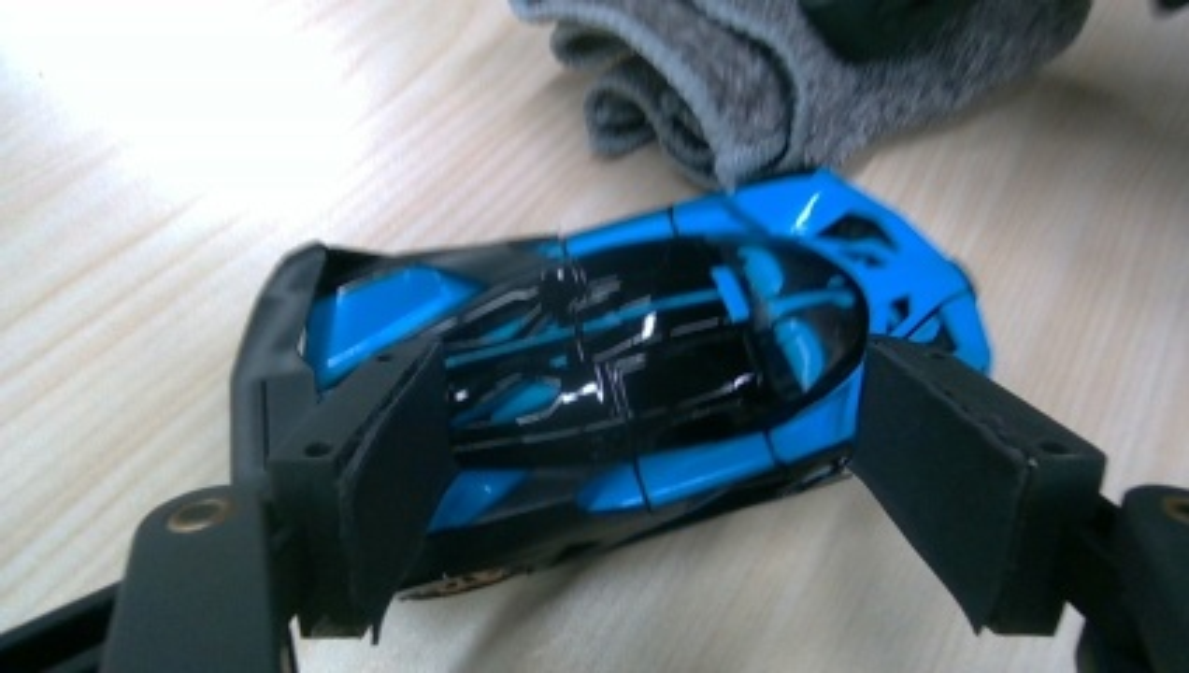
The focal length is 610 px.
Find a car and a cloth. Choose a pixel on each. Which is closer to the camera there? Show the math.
Car: pixel (595, 379), depth ≈ 10.6 cm
Cloth: pixel (724, 82), depth ≈ 14.3 cm
Comparison: 10.6 < 14.3
Answer: car
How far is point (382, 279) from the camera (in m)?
0.12
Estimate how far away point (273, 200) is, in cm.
16.7
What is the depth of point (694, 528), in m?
0.13
